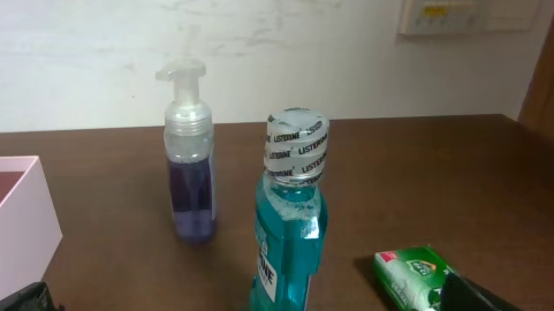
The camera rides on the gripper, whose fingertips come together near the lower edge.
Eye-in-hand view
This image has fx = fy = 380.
Query: From the wrist camera view, how far is the green packet seen at (412,270) from the fingertips?
Result: 249 mm
Query: Is the separation between the blue mouthwash bottle seen at (289,200) and the tool tip below 40 mm? Return a boolean.
Result: false
